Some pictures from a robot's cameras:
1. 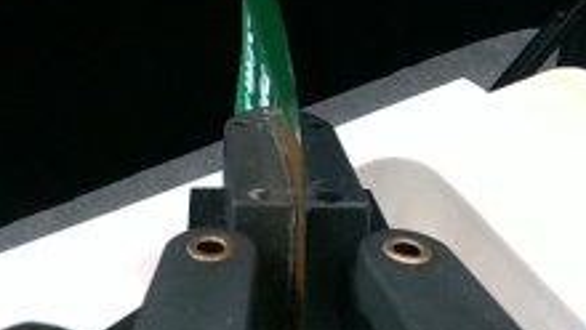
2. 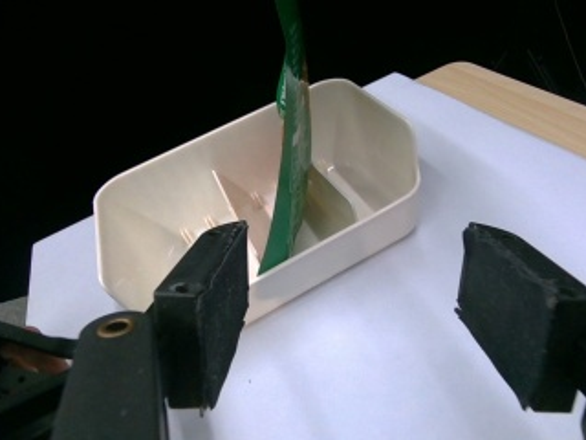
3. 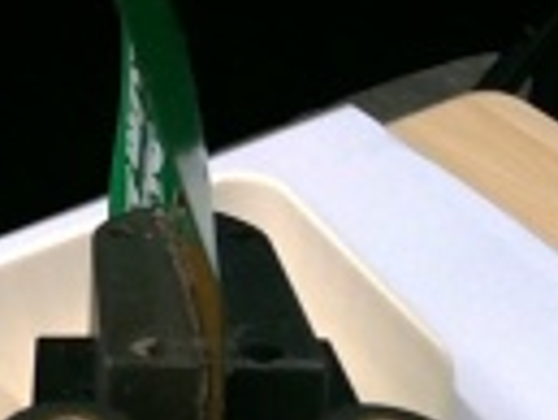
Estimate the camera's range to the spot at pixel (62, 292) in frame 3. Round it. 36 centimeters
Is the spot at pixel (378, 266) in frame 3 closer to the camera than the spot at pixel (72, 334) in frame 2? no
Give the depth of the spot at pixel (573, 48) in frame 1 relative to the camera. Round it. 131 centimeters
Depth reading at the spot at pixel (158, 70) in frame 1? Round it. 94 centimeters
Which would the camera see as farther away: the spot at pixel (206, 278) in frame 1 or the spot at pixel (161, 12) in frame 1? the spot at pixel (161, 12) in frame 1
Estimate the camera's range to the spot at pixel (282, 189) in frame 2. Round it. 24 centimeters
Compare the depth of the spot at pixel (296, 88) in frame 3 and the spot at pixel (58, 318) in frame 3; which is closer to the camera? the spot at pixel (58, 318) in frame 3
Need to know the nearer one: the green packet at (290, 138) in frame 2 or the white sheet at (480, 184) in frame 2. the green packet
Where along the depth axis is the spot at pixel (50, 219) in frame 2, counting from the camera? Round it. 110 centimeters
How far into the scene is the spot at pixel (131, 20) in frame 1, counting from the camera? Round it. 87 centimeters
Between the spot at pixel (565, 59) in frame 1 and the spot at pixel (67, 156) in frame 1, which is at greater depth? the spot at pixel (565, 59) in frame 1
